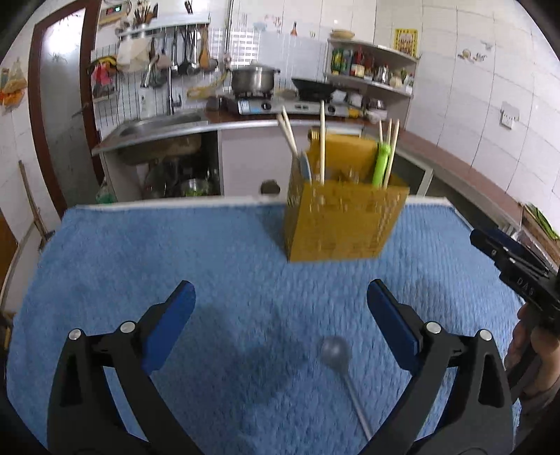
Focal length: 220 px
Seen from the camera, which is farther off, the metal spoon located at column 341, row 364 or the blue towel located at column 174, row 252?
blue towel

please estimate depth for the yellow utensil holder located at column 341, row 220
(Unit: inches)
10.5

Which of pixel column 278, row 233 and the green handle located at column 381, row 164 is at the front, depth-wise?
green handle located at column 381, row 164

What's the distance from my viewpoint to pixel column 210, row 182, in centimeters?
126.8

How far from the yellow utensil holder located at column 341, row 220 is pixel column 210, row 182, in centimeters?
114.9

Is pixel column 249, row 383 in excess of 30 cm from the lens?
No.

